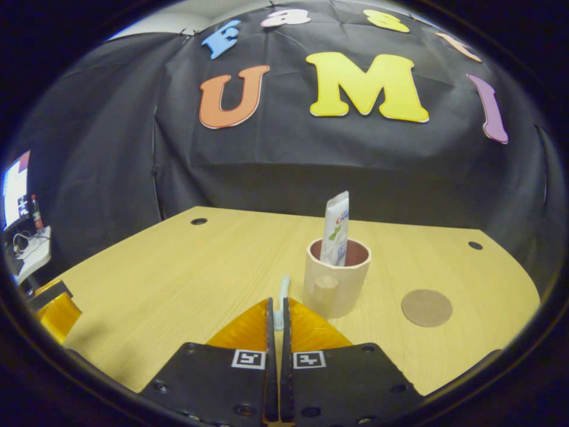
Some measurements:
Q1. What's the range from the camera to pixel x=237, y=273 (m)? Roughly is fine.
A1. Pixel x=237, y=273 sits about 0.32 metres away.

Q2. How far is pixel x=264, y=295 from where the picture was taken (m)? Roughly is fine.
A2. 0.26 metres, roughly.

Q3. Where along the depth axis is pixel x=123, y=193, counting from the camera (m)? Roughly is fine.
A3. The depth is 0.64 metres.

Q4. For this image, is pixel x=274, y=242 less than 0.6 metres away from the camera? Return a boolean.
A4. True

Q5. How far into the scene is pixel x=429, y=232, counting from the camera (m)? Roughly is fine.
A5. Maybe 0.45 metres.

